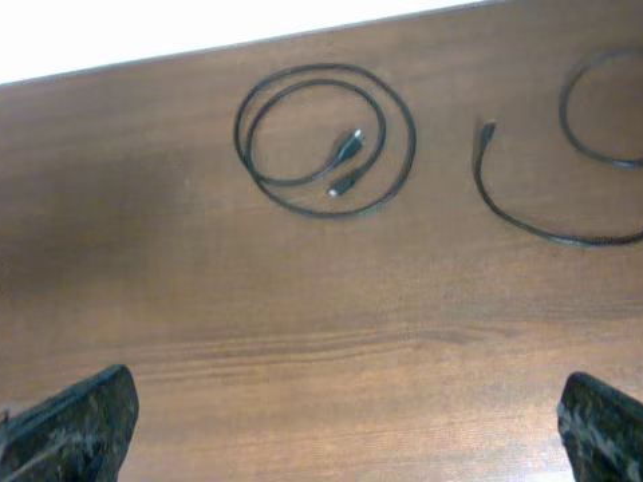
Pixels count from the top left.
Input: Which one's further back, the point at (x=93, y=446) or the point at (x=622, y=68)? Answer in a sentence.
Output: That would be the point at (x=622, y=68).
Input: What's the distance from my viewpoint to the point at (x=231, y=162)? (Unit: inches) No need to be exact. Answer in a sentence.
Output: I'd say 21 inches.
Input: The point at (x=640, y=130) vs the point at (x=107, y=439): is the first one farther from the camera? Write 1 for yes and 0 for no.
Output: 1
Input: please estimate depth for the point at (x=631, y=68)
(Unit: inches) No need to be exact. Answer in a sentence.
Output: I'd estimate 20 inches.
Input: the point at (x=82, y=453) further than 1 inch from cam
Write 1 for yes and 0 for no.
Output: 1
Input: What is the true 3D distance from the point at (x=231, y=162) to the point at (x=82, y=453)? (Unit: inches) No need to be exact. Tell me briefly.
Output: Estimated: 19 inches.
